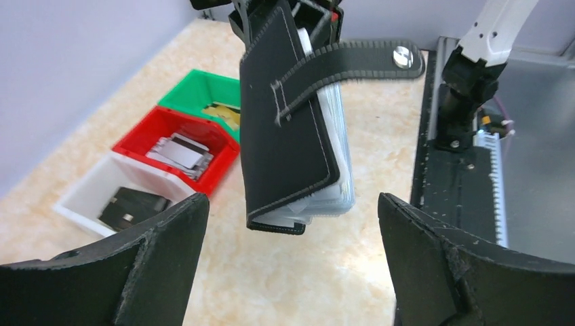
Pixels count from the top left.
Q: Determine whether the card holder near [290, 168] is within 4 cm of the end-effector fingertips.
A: Yes.
